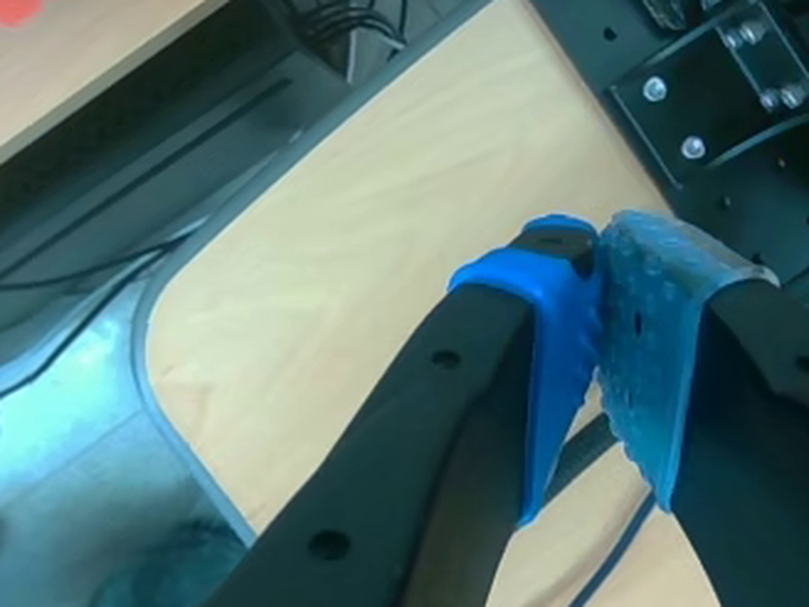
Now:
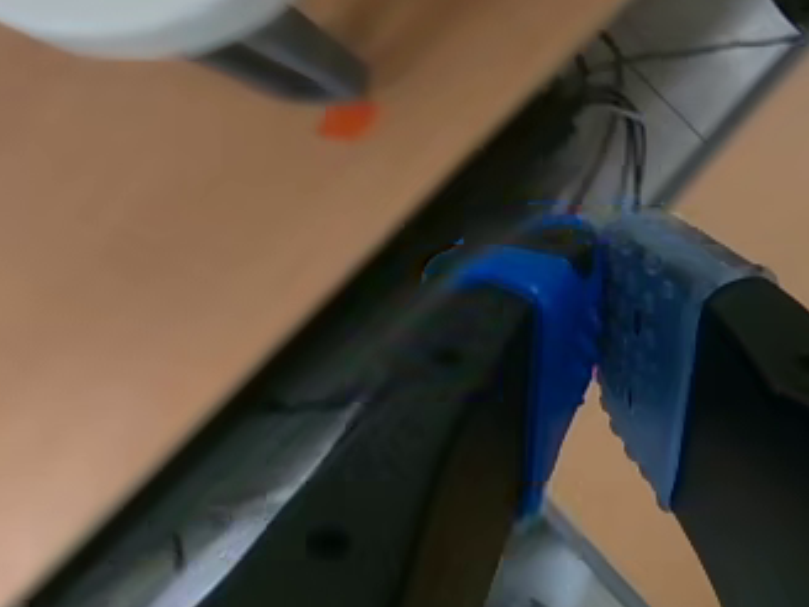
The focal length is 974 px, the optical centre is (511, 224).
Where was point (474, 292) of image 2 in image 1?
on the gripper
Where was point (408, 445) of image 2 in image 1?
on the gripper
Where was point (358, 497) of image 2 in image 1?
on the gripper
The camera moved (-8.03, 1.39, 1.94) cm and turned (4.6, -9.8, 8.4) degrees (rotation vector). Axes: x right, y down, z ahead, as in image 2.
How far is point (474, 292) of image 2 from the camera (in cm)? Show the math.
In image 1: it moves with the camera, so can't triangulate
Depth by eye ≈ 10.7 cm
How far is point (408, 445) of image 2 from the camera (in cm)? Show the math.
In image 1: it moves with the camera, so can't triangulate
Depth by eye ≈ 8.0 cm
